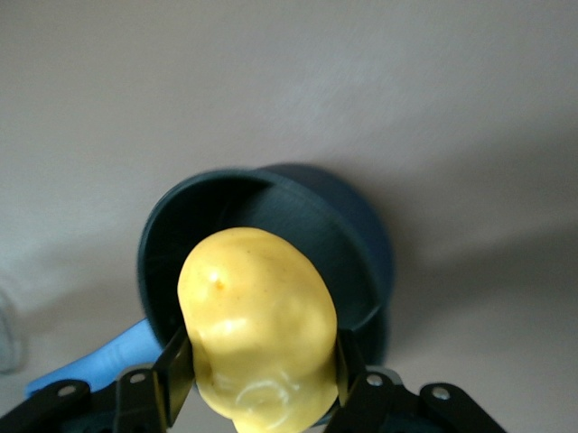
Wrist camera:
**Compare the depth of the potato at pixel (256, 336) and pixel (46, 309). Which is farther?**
Pixel (46, 309).

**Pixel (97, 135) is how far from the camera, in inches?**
Approximately 13.8 in.

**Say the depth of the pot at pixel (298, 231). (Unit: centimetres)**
Approximately 27.9 cm.

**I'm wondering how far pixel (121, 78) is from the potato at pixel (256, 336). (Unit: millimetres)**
Approximately 300 mm.

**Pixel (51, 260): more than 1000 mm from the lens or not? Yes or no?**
No.

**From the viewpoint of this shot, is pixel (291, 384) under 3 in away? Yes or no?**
No.

